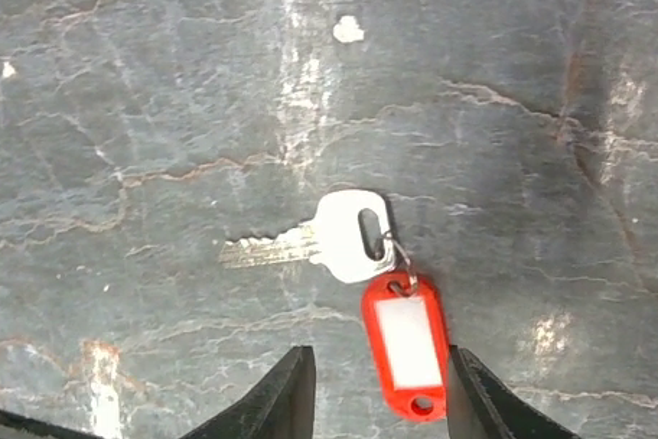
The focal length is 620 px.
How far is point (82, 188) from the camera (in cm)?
18.1
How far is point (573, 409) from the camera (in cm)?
17.7
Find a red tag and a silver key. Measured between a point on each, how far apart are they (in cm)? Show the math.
Red tag: at (406, 325), depth ≈ 17.3 cm
Silver key: at (325, 241), depth ≈ 17.1 cm
Difference across the image ≈ 3.2 cm
Depth difference = 17.3 - 17.1 = 0.2 cm
Total distance = √(difference across the image² + depth difference²) = √(3.2² + 0.2²) = 3.2 cm
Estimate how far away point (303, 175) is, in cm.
16.5
